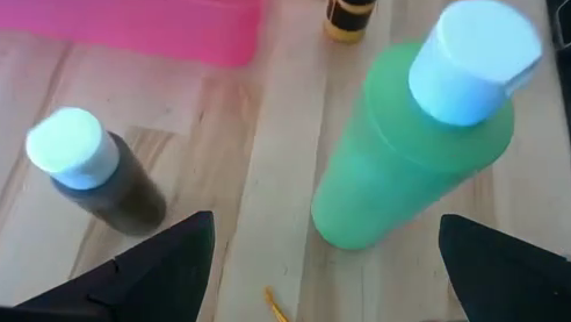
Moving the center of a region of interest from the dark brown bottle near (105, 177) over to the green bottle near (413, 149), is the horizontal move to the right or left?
right
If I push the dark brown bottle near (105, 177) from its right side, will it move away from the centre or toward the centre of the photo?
away from the centre
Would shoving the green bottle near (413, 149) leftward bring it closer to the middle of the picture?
yes
